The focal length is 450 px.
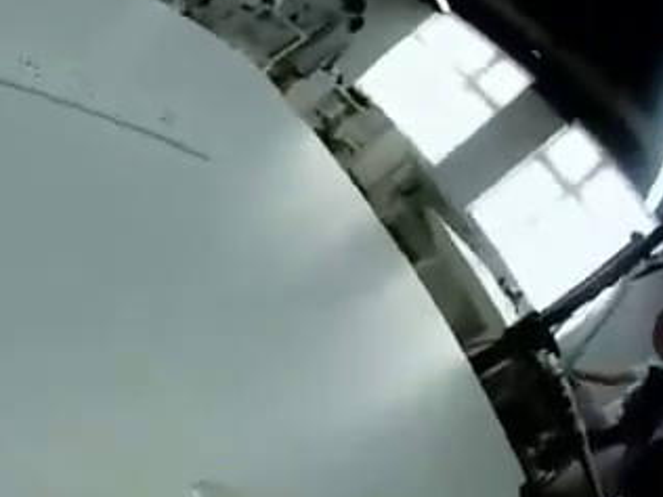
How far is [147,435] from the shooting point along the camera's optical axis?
0.14m

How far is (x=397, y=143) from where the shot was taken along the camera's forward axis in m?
5.00

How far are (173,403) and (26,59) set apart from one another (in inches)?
10.26

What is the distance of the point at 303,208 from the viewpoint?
45.8 centimetres

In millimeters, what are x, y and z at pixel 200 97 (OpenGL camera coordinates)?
(-135, 170, -456)

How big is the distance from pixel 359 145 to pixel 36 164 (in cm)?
469.0

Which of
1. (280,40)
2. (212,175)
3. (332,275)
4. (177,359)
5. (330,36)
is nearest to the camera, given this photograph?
(177,359)

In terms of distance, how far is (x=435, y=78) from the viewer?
511.6 centimetres

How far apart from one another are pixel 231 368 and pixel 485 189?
16.055 ft

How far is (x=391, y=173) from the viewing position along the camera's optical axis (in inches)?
195.99

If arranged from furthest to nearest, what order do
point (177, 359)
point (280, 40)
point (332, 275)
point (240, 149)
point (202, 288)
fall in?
point (280, 40) > point (240, 149) > point (332, 275) > point (202, 288) > point (177, 359)

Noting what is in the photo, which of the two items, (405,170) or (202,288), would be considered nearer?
(202,288)

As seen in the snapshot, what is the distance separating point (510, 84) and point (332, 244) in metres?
5.20

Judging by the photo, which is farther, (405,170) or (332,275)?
(405,170)

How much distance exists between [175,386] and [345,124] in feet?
15.12

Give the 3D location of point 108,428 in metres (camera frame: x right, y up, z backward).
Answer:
(-0.074, -0.060, -0.127)

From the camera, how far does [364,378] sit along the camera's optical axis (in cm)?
31.4

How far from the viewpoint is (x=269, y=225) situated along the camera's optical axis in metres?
0.36

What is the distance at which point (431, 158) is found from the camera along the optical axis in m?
5.01

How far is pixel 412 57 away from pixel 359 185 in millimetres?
1896

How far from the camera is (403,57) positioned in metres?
5.31

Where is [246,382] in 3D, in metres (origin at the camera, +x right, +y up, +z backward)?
(-0.040, -0.065, -0.205)

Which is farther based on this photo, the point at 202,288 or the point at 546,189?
the point at 546,189
